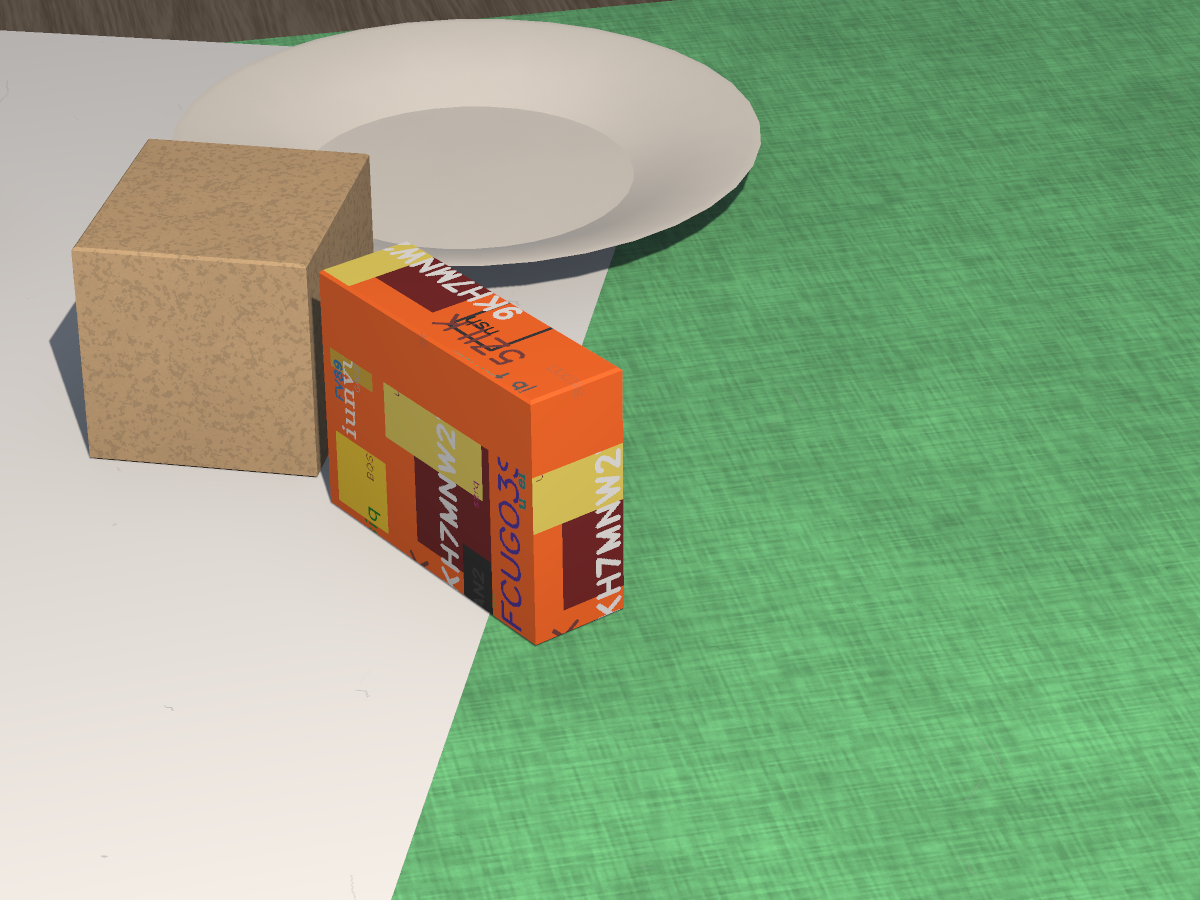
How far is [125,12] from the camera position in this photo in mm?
3407

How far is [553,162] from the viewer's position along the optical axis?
3.793 feet

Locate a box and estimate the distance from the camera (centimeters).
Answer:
(215, 304), 96.8 centimeters

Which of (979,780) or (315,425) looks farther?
(315,425)

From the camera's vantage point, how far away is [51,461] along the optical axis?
99.9cm

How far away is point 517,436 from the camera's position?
889mm

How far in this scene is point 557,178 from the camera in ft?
3.76

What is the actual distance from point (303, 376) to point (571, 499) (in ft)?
0.35

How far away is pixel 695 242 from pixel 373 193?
0.344ft

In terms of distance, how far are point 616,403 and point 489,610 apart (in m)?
0.07

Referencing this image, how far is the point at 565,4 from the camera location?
341.5 centimetres

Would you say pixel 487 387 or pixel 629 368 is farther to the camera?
pixel 629 368

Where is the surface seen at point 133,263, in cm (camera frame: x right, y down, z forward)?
(-12.5, -5.0, 96.6)

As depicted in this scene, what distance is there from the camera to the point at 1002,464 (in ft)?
3.26

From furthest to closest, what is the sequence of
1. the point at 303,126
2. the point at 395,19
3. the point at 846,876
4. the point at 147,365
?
the point at 395,19 → the point at 303,126 → the point at 147,365 → the point at 846,876

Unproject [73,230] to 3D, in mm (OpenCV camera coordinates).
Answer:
(-164, -69, 1125)

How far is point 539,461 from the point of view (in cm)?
88.9

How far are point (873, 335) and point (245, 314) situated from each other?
7.82 inches
